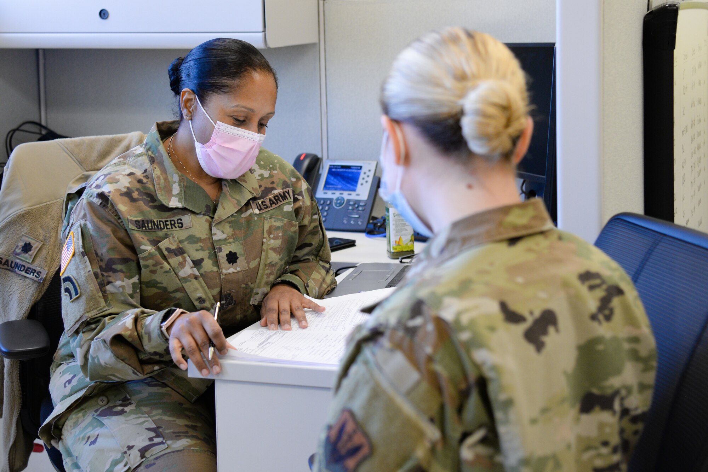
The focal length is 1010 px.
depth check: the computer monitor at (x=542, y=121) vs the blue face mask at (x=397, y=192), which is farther I'd go with the computer monitor.
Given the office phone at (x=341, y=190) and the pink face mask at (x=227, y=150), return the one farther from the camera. My answer is the office phone.
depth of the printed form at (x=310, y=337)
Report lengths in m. 1.51 meters.
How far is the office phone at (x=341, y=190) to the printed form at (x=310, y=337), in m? 0.83 meters or so.
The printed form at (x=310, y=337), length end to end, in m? 0.27 meters end to end.
